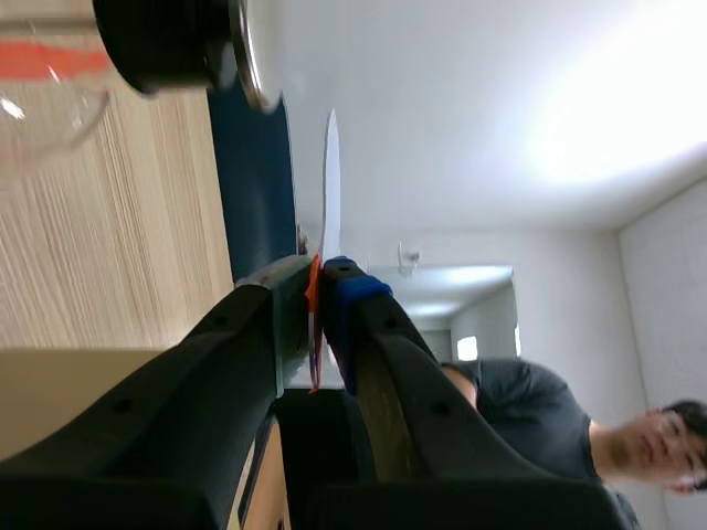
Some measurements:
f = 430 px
Which one is more distant from the lens: the spot at x=474, y=151 or the cap at x=178, y=45?
A) the cap at x=178, y=45
B) the spot at x=474, y=151
B
From where this photo was taken, how far away is the spot at x=451, y=288?
A) 315.8 centimetres
B) 216.1 centimetres
C) 147.8 centimetres
A
Checking: how far is the spot at x=185, y=199 from my camera right now?
A) 17.9 centimetres
B) 27.6 centimetres
C) 42.7 centimetres
C
distance camera the spot at x=409, y=392
A) 6.9 centimetres
B) 9.9 centimetres
A
checking depth order, the spot at x=533, y=199 or the spot at x=19, y=348 nearer the camera?
A) the spot at x=19, y=348
B) the spot at x=533, y=199
A
Estimate how far from the lens the spot at x=96, y=381 is.
A) 67.3 centimetres
B) 34.9 centimetres
C) 18.1 centimetres
D) 9.4 centimetres
C
